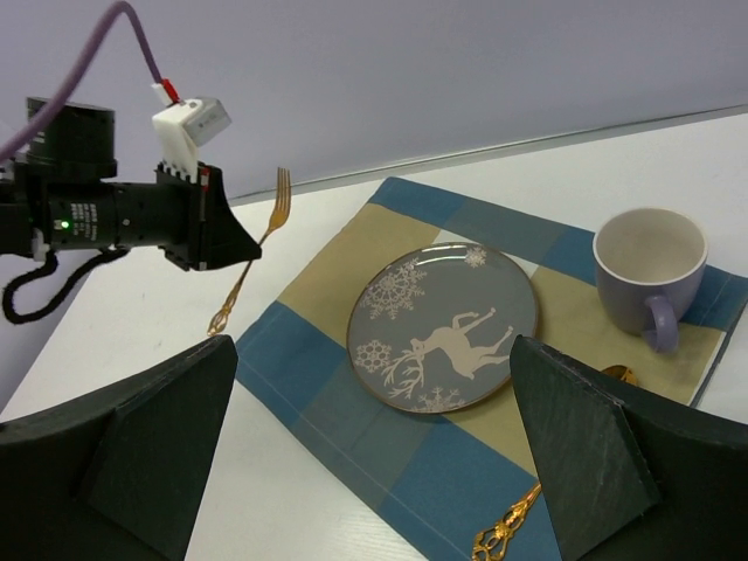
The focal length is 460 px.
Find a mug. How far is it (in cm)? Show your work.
Location: (650, 250)
Endpoints: (622, 330), (665, 209)
Size in pixels = sqrt((665 - 622)^2 + (330 - 209)^2) = 128 px
True size: about 11.3 cm
Distance from the camera = focal length * true size / size in pixels = 460 * 11.3 / 128 = 40.6 cm
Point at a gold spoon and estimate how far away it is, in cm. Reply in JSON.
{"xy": [492, 542], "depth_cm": 37.2}
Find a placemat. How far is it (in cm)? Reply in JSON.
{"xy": [440, 476], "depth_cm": 41.8}
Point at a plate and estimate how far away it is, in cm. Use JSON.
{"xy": [437, 320], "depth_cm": 51.5}
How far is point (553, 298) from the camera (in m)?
0.48
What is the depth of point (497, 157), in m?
0.66
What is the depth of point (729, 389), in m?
0.37
